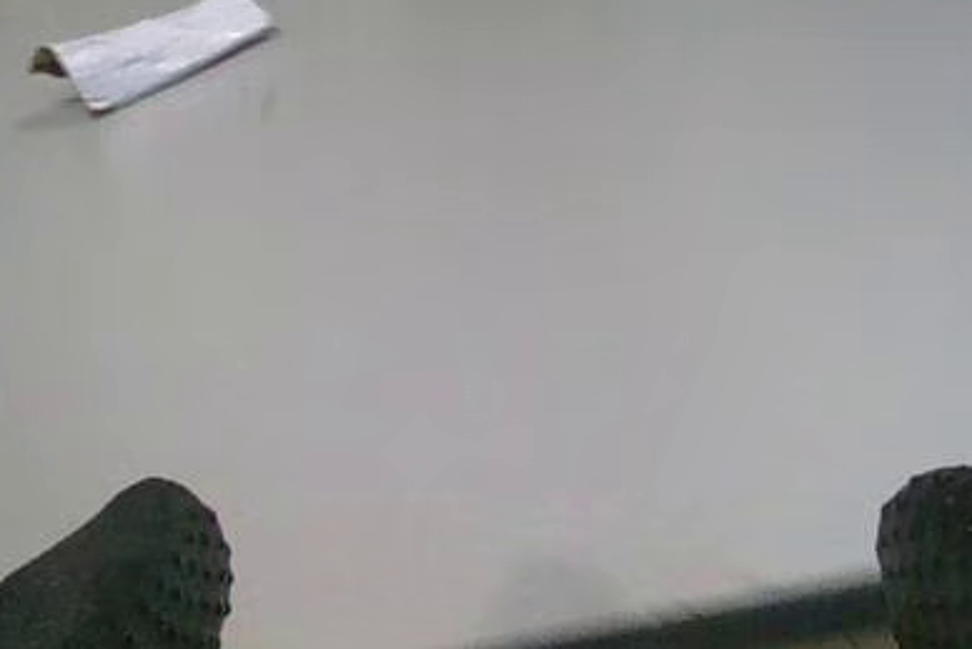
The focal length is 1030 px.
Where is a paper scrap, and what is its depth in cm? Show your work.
Position in the image: (151, 51)
Opposite edges: (68, 81), (272, 20)
Size in pixels = sqrt((272 - 68)^2 + (81 - 20)^2) = 213 px
Real size ≈ 9.3 cm
Depth = focal length * real size / size in pixels = 1030 * 9.3 / 213 = 45.0 cm
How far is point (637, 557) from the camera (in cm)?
18.5
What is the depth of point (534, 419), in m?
0.220
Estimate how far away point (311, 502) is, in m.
0.213
